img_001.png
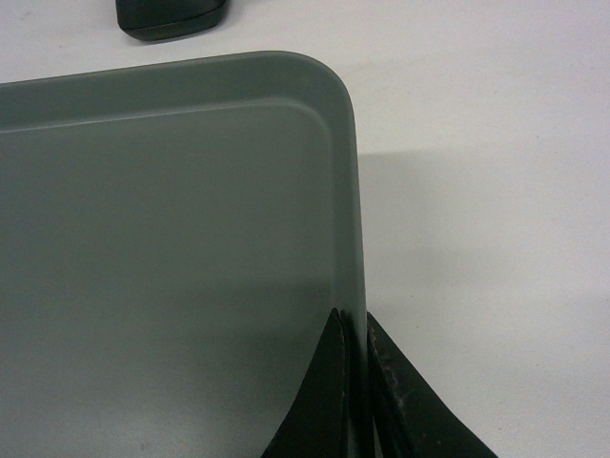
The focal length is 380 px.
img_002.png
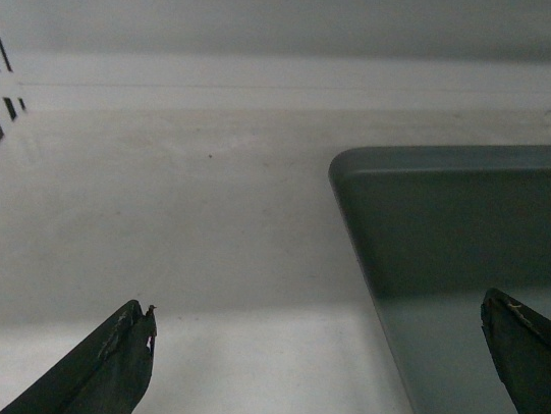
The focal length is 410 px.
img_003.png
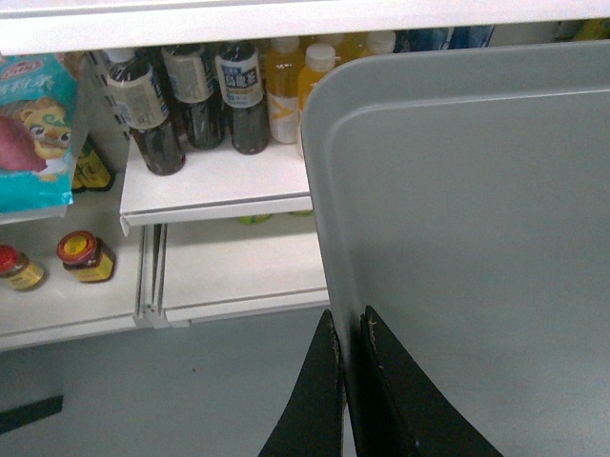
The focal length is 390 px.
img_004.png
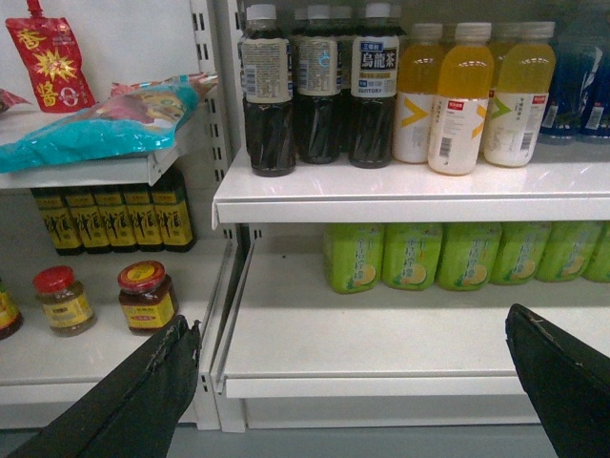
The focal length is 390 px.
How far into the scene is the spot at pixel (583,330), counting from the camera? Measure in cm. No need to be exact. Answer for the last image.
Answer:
About 64 cm
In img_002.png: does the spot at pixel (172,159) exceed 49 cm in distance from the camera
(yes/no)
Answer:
No
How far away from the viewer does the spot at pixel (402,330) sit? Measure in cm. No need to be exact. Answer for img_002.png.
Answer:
About 20 cm
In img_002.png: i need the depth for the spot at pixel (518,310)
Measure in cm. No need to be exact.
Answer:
About 9 cm
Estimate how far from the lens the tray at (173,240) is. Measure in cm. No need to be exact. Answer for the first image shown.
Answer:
About 13 cm
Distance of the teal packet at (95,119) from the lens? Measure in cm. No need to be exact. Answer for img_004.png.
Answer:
About 45 cm
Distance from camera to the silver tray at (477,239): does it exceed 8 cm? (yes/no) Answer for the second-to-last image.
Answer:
Yes
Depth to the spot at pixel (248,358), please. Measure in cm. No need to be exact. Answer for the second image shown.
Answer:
About 19 cm
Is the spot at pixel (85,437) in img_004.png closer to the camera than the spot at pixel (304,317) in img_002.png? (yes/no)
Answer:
Yes
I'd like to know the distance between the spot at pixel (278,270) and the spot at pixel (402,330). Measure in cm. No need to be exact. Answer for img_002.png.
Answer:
About 7 cm
